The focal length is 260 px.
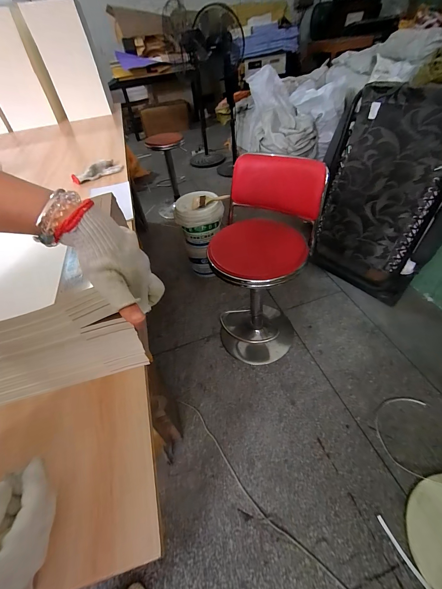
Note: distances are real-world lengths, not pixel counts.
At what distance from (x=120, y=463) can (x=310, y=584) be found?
0.853 metres

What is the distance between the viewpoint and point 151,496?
29.1 centimetres

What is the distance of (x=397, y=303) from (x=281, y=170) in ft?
3.194

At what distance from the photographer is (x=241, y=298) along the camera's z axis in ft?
4.935

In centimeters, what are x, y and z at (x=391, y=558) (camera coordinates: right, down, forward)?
(49.7, 76.9, 77.2)

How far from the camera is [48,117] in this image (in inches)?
70.48

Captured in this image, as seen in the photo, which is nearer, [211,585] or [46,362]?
[46,362]

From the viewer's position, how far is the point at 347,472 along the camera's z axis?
920 mm

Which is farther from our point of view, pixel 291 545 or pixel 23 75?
pixel 23 75

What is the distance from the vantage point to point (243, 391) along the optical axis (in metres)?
1.156

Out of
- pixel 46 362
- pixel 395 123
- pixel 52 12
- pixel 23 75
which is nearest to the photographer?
pixel 46 362

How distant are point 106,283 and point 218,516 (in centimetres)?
97.7

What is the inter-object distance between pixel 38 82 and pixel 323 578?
267.1cm

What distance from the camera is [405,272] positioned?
1224 mm

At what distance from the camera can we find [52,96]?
167.1cm

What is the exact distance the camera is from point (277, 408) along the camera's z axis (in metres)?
1.092

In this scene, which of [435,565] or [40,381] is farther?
[435,565]

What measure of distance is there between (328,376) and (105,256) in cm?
114.7

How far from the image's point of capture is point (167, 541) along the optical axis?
0.842m

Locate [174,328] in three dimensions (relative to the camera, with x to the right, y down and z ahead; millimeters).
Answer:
(-254, 186, 1431)

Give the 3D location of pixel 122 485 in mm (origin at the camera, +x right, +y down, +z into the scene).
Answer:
(-112, 218, 302)

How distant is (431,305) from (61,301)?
1.616 metres

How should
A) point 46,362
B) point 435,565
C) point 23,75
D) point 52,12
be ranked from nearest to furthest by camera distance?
point 46,362
point 435,565
point 52,12
point 23,75
